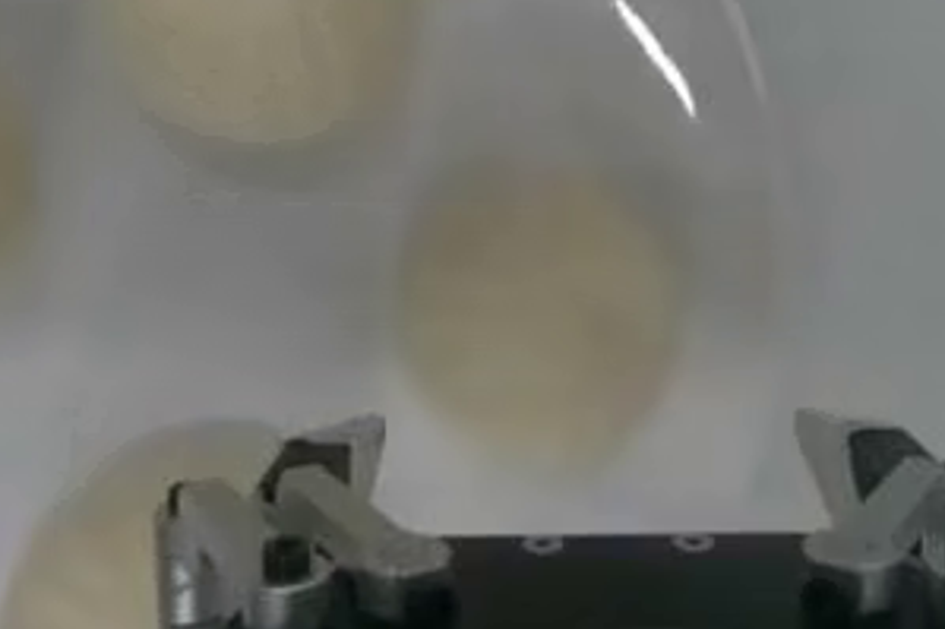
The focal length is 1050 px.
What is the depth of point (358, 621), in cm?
14.7
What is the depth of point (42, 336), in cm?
24.8
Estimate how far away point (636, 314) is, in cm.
31.3
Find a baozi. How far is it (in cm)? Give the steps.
Location: (538, 301)
Endpoints: (512, 464), (566, 165)
Apparent size = sqrt((566 - 512)^2 + (464 - 165)^2) = 304 px
Actual size ≈ 8.7 cm
Distance from the camera = focal length * actual size / apparent size = 1050 * 8.7 / 304 = 30.0 cm
